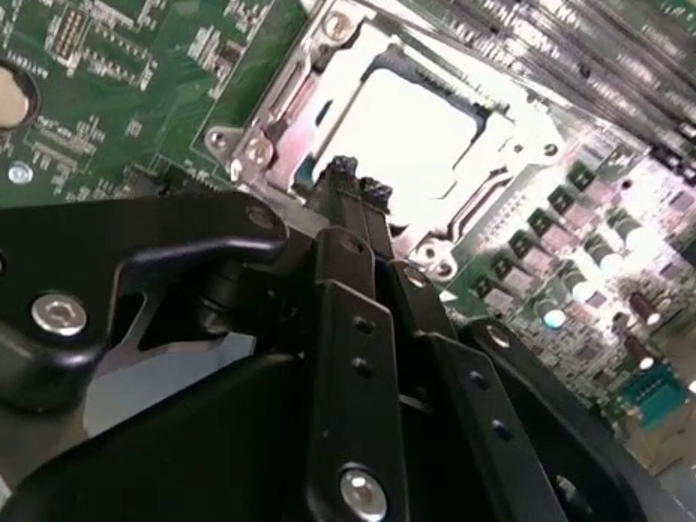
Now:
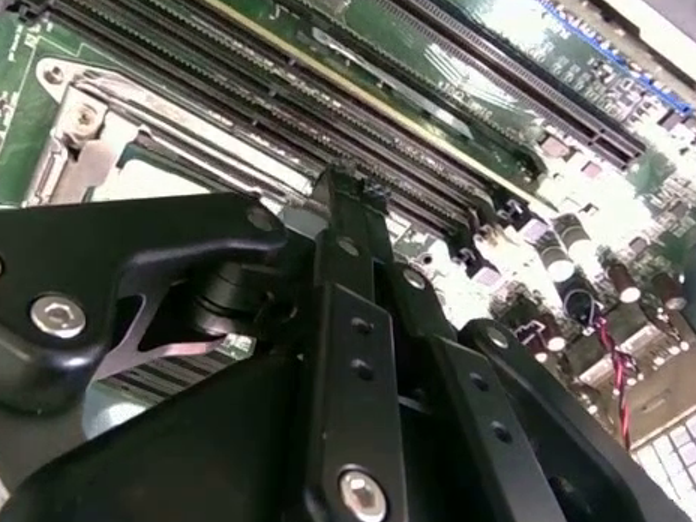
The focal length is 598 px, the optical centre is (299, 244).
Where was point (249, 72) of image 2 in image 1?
out of view
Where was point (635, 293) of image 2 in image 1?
out of view
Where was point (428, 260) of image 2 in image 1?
[627, 184]
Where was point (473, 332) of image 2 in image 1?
on the gripper
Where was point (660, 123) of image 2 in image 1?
out of view
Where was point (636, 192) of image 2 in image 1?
out of view
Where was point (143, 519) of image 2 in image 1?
on the gripper
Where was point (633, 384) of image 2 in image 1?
out of view
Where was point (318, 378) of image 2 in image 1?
on the gripper
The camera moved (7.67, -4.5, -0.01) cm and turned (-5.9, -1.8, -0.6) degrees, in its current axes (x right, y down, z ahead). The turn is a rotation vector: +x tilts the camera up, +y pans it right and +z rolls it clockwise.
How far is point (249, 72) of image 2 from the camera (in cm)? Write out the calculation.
In image 1: out of view, so can't triangulate
Depth ≈ 15.7 cm
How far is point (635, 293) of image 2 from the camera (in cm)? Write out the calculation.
In image 1: out of view, so can't triangulate
Depth ≈ 18.6 cm
